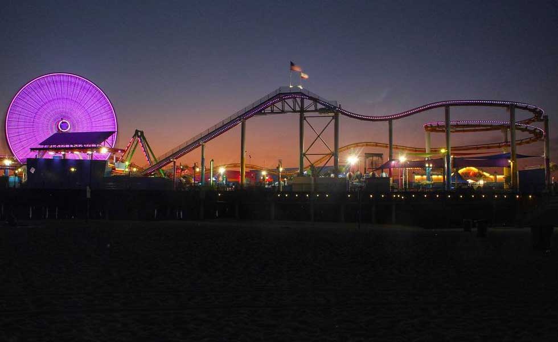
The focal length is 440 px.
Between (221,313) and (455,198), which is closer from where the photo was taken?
(221,313)

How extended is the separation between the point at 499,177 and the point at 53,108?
6322cm

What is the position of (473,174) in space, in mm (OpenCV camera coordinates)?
(27258, 519, 62375)

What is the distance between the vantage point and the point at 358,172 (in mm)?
58375

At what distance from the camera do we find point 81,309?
7.44 metres

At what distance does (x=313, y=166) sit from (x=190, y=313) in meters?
44.5

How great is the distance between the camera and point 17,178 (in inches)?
2076

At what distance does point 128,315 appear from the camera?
714 cm

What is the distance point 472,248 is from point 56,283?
14.2 m

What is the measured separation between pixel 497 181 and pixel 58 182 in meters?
56.3

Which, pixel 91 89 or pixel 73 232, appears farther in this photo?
pixel 91 89

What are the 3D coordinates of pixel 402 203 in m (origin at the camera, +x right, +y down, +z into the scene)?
(10.04, 2.61, 36.06)

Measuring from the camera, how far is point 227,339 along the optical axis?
6.03 m

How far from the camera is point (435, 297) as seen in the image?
28.3 ft

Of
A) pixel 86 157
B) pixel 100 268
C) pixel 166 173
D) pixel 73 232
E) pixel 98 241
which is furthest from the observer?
pixel 166 173

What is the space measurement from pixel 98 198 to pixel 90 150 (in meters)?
16.0

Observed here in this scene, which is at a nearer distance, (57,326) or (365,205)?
(57,326)

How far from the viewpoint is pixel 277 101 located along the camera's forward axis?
164ft

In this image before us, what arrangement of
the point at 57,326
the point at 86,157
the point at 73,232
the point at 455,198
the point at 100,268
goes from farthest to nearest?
the point at 86,157 > the point at 455,198 > the point at 73,232 > the point at 100,268 > the point at 57,326

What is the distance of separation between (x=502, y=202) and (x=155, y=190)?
96.6 feet

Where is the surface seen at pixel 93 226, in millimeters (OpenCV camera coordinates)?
(-10850, 3240, 25969)

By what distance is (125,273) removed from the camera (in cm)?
1071

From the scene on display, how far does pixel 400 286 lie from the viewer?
950cm
